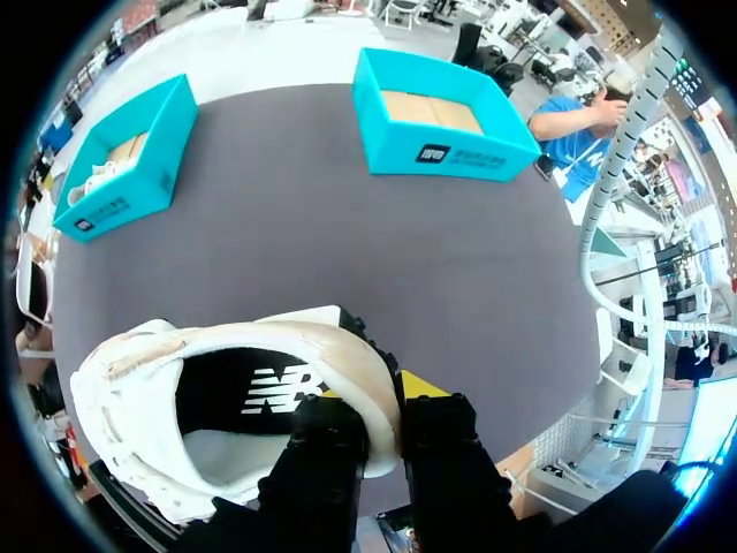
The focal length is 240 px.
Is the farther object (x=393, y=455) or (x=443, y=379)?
(x=443, y=379)

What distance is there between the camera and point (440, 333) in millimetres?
404

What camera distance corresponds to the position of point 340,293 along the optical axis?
374 millimetres

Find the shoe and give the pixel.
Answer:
(232, 381)

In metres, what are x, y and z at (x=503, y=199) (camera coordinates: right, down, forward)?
(0.288, -0.203, 0.517)

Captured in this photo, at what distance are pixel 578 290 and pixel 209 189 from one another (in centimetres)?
94.0

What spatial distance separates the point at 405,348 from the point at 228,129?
1.917 feet

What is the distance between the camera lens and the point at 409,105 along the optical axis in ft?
1.637

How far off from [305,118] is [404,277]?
1.343 feet

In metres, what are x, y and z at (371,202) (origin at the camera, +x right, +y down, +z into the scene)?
(-0.025, -0.146, 0.419)

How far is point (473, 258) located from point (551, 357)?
12.67 inches

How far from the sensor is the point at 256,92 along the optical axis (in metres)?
0.405

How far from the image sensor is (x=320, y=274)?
37.1 cm

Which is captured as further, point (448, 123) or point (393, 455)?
point (448, 123)

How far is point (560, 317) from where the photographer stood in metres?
0.499

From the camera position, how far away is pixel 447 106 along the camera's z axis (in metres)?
0.539

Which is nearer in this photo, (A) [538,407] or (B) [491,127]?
(A) [538,407]

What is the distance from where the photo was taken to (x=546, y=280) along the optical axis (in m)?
0.506
